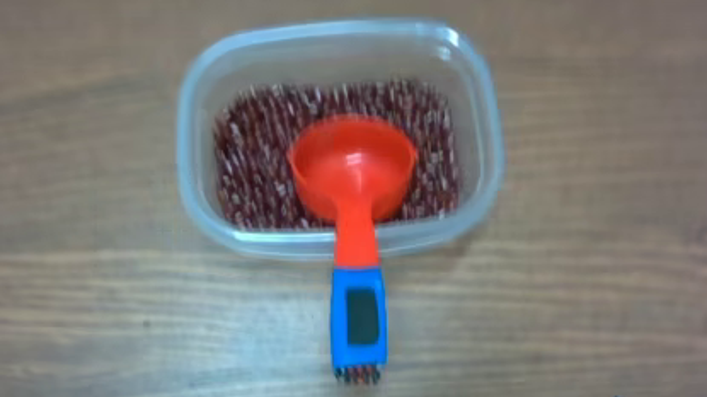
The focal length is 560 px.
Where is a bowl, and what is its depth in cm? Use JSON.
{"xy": [343, 50], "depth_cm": 29.4}
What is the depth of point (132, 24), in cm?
37.5
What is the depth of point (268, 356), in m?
0.321
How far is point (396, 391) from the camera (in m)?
0.314
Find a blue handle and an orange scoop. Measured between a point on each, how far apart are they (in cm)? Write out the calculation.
Blue handle: pixel (358, 304), depth ≈ 23.2 cm
Orange scoop: pixel (353, 155), depth ≈ 31.9 cm
Offset in the image plane ≈ 7.7 cm
Depth offset = 31.9 - 23.2 = 8.7 cm
Total distance = sqrt(offset in the image plane^2 + depth offset^2) = sqrt(7.7^2 + 8.7^2) = 11.6 cm
